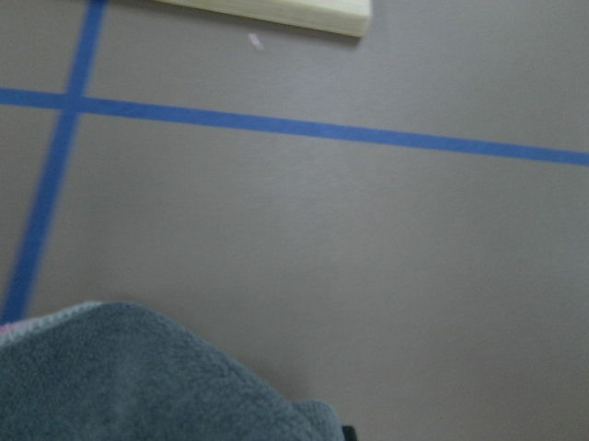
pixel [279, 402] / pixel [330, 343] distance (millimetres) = 56
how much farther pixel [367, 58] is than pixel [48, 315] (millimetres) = 103
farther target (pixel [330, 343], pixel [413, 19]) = pixel [413, 19]
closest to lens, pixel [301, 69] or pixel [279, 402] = pixel [279, 402]
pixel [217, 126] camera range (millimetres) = 228
